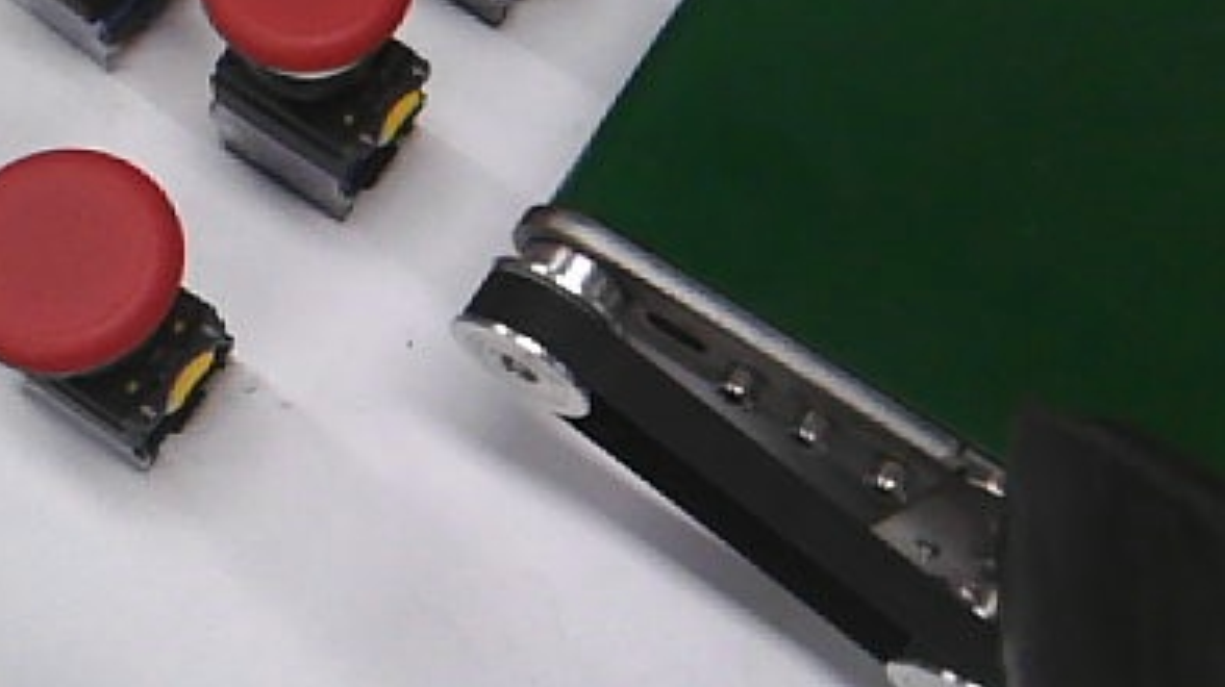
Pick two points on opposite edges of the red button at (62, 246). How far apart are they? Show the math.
Real size ≈ 3.7 cm
Opposite edges: (62, 151), (62, 373)
Size in pixels = 373 − 151 = 222 px
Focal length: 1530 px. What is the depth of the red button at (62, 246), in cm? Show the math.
Distance = focal length × real size ÷ size in pixels = 1530 × 3.7 ÷ 222 = 25.5 cm
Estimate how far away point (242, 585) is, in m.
0.300
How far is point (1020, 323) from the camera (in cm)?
25.7
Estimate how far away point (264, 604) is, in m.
0.299
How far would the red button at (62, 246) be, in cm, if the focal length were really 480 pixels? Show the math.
Distance = focal length × real size ÷ size in pixels = 480 × 3.7 ÷ 222 = 8.0 cm
